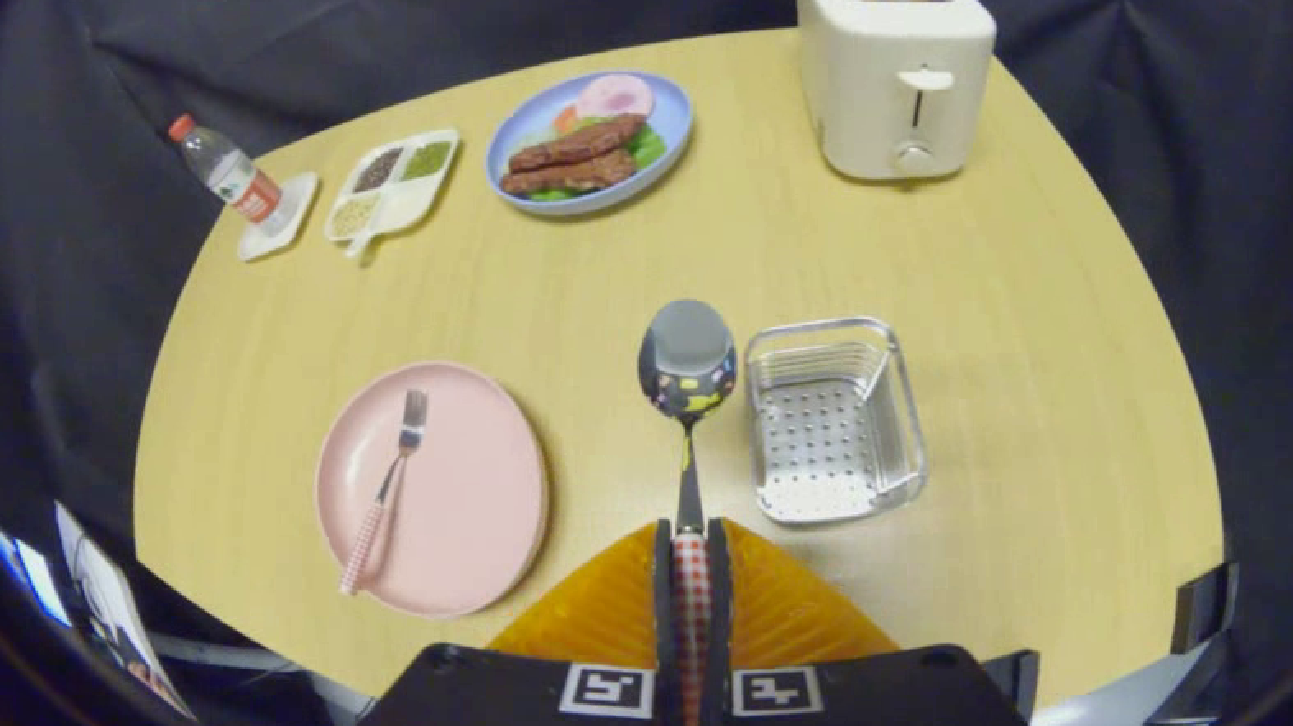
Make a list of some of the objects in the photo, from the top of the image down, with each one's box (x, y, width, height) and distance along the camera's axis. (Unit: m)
- blue plate: [485, 71, 208, 146]; 0.494 m
- brown sausage: [508, 113, 138, 59]; 0.450 m
- brown sausage: [501, 148, 136, 47]; 0.434 m
- white coaster: [237, 172, 82, 91]; 0.542 m
- wire basket: [744, 317, 183, 209]; 0.314 m
- pink plate: [315, 361, 232, 257]; 0.305 m

